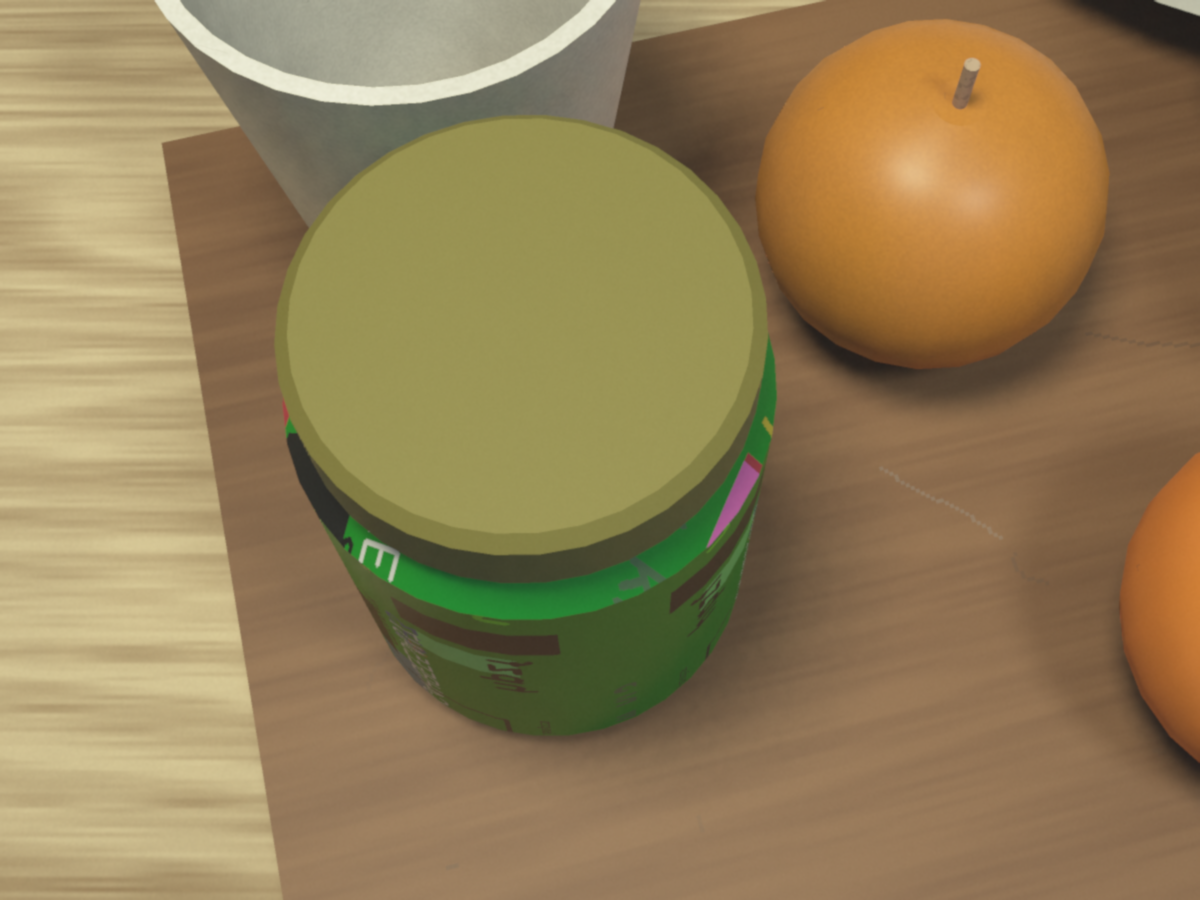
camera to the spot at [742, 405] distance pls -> 188 mm
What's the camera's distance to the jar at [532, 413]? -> 187 mm
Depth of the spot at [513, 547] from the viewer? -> 182 mm
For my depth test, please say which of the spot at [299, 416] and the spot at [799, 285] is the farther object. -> the spot at [799, 285]
